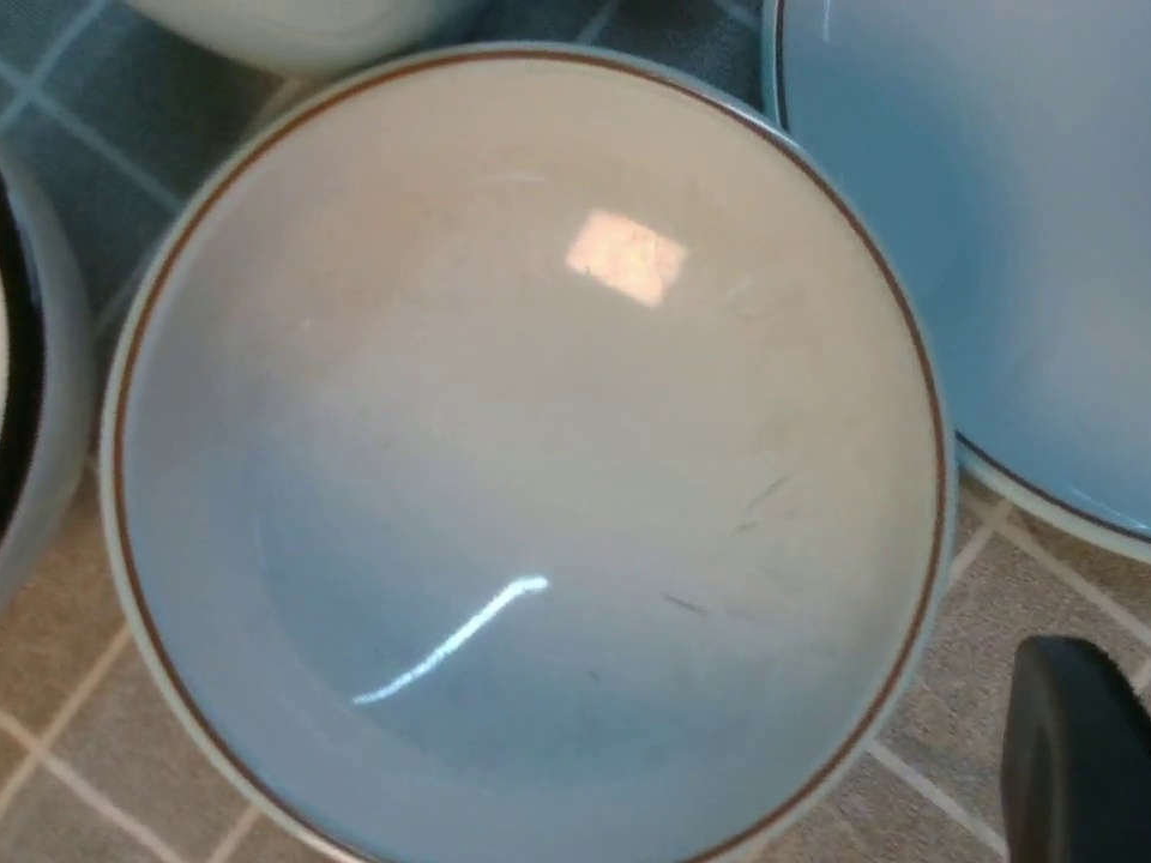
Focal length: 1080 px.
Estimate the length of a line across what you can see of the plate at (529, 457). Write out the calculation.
True span ~ 12.9 cm
Edges: (102, 454), (951, 454)
Span in pixels = 951 - 102 = 849 px
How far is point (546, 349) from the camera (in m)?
0.203
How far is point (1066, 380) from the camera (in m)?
0.195
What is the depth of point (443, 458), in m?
0.203
